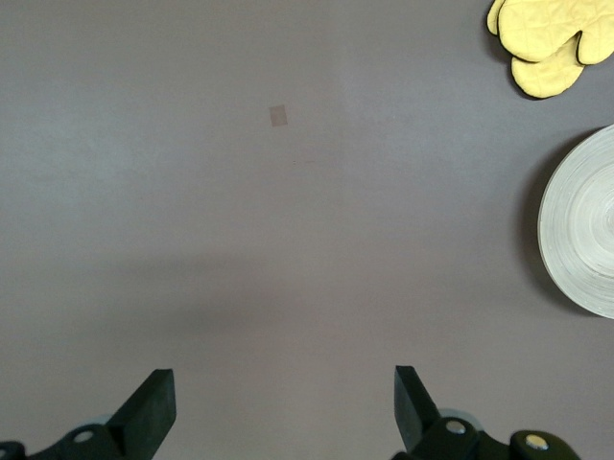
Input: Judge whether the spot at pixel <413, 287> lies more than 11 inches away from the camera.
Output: Yep.
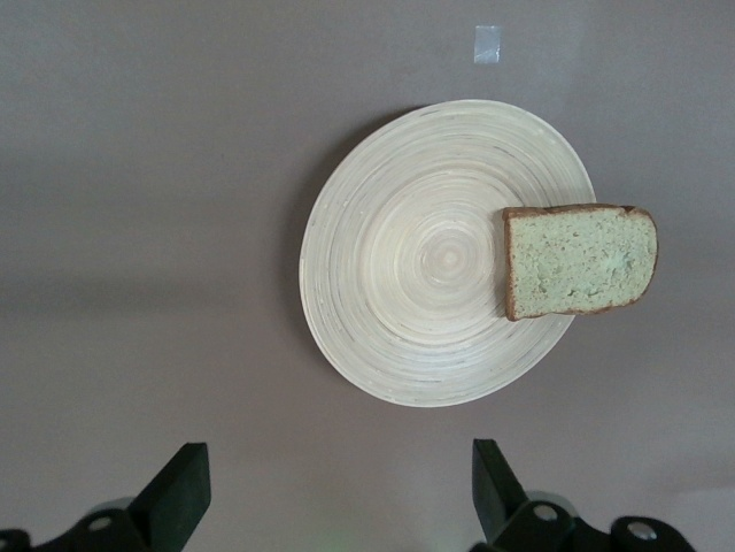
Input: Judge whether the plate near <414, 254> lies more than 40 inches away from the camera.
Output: Nope.
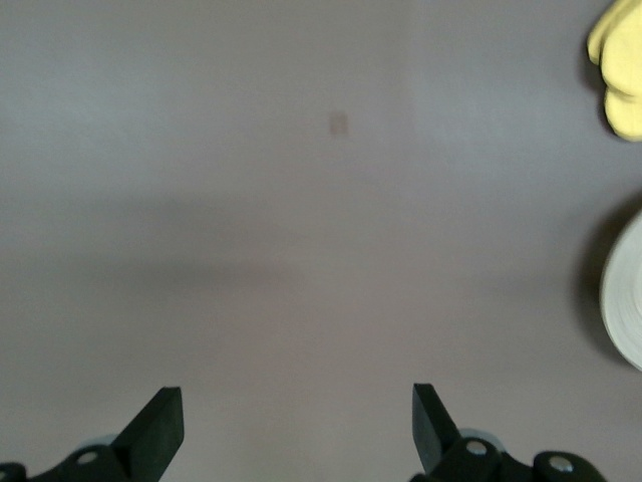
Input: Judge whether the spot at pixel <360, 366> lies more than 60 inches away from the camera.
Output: Nope.
